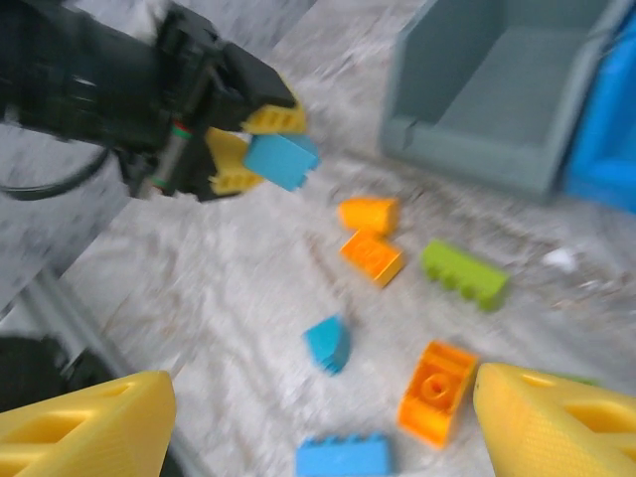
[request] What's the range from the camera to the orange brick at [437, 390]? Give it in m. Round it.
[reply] 0.25 m
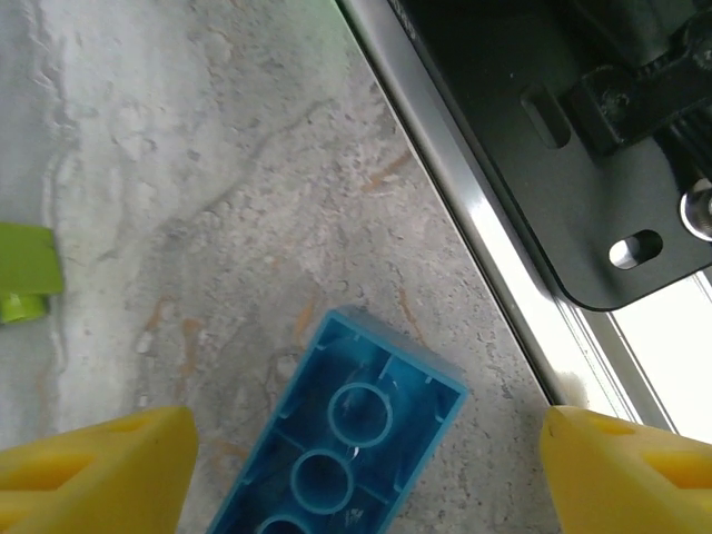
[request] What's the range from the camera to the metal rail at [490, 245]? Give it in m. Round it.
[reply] 0.11 m
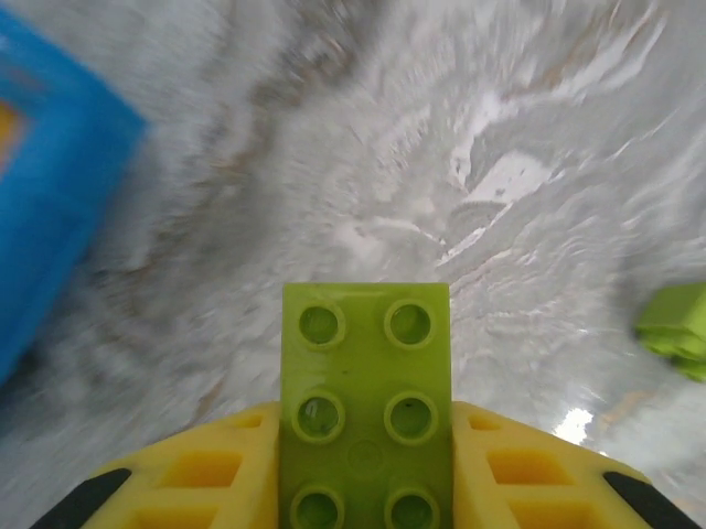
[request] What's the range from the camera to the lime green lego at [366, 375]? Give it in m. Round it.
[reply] 0.08 m
